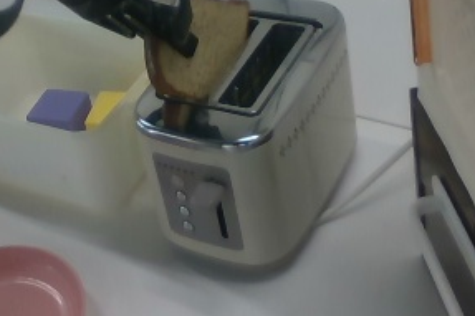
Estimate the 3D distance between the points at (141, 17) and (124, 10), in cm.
1.7
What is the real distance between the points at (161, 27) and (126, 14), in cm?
4.5
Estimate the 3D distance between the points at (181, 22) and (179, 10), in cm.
1.5
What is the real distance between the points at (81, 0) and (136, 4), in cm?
5.6
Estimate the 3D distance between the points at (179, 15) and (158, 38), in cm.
8.9
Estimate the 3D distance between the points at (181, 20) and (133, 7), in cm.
4.6
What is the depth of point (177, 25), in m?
0.921
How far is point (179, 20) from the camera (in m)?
0.908
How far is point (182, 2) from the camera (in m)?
0.903
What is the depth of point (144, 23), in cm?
93.3
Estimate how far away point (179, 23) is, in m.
0.916
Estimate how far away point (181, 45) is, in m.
0.980
